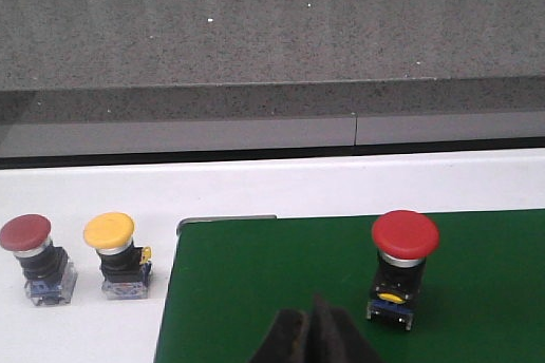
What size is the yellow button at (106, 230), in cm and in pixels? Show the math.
Physical span ~ 3.6 cm
Edges: (85, 230), (133, 230)
Span in the image = 133 - 85 = 48 px
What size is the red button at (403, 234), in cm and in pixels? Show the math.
Physical span ~ 3.9 cm
Edges: (372, 234), (438, 234)
Span in the image = 438 - 372 = 66 px
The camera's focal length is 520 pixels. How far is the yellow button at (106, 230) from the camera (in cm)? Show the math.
Depth = focal length * physical span / span in the image = 520 * 3.6 / 48 = 39.0 cm
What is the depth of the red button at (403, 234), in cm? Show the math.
Depth = focal length * physical span / span in the image = 520 * 3.9 / 66 = 30.7 cm
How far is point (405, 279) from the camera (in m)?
0.317
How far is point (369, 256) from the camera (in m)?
0.389
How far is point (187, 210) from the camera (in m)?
0.525
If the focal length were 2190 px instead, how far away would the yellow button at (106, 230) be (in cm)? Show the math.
Depth = focal length * physical span / span in the image = 2190 * 3.6 / 48 = 164.2 cm
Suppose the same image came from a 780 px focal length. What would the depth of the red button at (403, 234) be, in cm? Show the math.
Depth = focal length * physical span / span in the image = 780 * 3.9 / 66 = 46.1 cm
